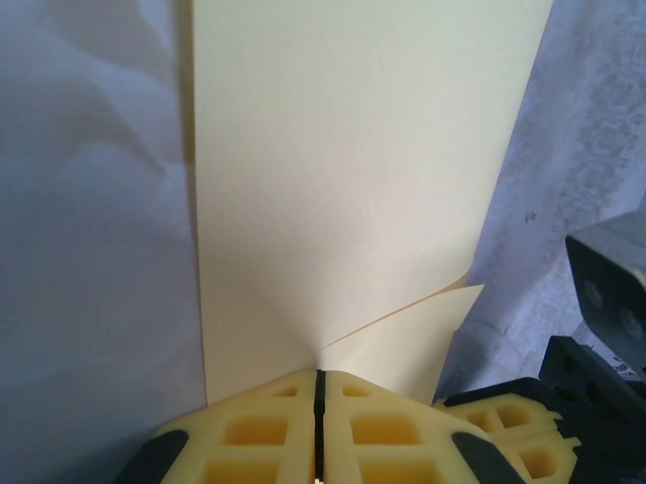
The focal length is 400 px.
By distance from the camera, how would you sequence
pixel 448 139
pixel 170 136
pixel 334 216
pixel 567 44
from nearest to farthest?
pixel 170 136
pixel 334 216
pixel 448 139
pixel 567 44

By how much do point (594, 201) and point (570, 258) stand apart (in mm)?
173

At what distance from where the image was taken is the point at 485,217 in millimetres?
139

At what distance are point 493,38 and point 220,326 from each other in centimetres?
9.5

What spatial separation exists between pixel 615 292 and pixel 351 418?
0.10 meters

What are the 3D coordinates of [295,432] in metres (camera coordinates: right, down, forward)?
(-0.003, 0.030, 0.064)

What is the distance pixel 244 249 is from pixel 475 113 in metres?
0.08

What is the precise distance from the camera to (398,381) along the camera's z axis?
5.07 inches

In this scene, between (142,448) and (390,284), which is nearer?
(142,448)

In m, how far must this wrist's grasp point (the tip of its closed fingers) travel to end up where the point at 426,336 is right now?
0.05

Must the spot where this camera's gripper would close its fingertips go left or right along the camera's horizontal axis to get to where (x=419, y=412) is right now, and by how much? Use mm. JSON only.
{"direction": "right", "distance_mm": 17}

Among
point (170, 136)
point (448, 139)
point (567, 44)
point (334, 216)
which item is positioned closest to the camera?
point (170, 136)

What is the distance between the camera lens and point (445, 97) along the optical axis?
0.306ft

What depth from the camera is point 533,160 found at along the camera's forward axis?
155mm

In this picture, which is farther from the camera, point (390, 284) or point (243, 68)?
point (390, 284)

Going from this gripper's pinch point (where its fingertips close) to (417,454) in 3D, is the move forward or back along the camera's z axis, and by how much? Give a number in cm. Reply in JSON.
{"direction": "back", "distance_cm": 3.5}

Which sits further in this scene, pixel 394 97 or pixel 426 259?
pixel 426 259

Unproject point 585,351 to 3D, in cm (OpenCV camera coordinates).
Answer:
(11.2, 4.4, 16.4)

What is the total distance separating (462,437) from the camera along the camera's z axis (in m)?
0.06

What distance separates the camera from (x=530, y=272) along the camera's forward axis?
0.21 m

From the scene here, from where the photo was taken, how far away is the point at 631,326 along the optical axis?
0.380 feet

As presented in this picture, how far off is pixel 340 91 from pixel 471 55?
1.80 inches

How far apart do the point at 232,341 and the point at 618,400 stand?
144 millimetres

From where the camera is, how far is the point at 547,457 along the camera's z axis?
125 millimetres

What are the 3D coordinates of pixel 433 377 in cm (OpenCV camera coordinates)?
(4.4, 5.0, 15.0)

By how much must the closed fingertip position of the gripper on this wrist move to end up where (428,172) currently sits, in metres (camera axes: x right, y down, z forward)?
(0.027, -0.052, 0.006)

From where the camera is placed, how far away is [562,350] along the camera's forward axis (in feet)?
0.54
